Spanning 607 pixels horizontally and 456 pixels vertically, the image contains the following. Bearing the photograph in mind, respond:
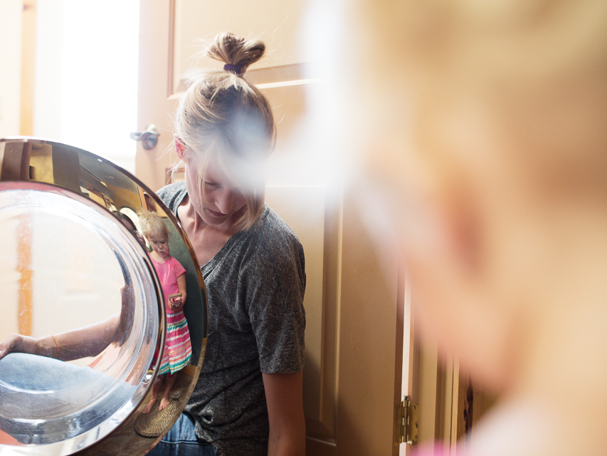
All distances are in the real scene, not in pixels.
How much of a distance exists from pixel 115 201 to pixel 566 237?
68 cm

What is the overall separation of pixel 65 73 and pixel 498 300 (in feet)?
8.45

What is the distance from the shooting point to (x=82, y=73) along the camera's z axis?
2.52 m

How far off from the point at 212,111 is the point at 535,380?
731 mm

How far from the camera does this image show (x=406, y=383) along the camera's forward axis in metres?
0.99

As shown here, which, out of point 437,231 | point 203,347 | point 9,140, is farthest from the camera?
point 437,231

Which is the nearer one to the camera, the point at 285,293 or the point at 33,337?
the point at 33,337

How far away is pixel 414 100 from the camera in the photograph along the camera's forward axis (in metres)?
0.87

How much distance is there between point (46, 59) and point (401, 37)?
1.82m

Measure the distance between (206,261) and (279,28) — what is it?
58cm

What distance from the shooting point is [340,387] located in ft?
3.29

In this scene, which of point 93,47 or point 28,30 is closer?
point 28,30

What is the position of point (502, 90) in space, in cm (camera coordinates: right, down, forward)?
(34, -24, 75)

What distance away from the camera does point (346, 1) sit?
3.05ft

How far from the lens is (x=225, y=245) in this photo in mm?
835

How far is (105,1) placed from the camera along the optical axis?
2.52 metres

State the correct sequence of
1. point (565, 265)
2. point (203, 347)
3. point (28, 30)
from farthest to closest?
point (28, 30) > point (565, 265) > point (203, 347)

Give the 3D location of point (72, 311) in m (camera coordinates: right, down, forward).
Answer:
(-0.37, 0.13, 0.69)

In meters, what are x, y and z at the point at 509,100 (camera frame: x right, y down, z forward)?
(0.35, -0.22, 0.74)

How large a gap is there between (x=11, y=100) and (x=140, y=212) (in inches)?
70.7

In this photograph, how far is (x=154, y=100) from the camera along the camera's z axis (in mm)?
1284

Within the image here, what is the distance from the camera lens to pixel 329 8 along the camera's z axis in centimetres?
95

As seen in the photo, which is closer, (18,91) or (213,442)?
(213,442)
